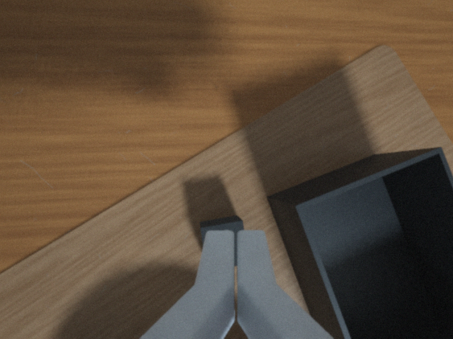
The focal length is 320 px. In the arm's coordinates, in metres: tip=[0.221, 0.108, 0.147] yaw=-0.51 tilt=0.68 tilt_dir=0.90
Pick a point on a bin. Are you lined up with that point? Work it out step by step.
Bin: at (388, 251)
Going straight down, the gripper lands at: (222, 226)
Error right in the image ≈ 0.110 m
Error up in the image ≈ -0.022 m
Image right, in the arm's axes = (cos(yaw), sin(yaw)) = (cos(-0.51), sin(-0.51)) = (0.873, -0.488)
Image up, in the arm's axes = (-sin(yaw), cos(yaw)) = (0.488, 0.873)
Move = error right × image right + error up × image up = 0.110 × (0.873, -0.488) + (-0.022) × (0.488, 0.873) = (0.085, -0.073) m
Target = tip + move = (0.221, 0.108) + (0.085, -0.073) = (0.306, 0.035) m
Distance to move = √(0.085² + (-0.073)²) = 0.112 m
Lined up (within 0.02 m)? 0.112 ≥ 0.02, so no
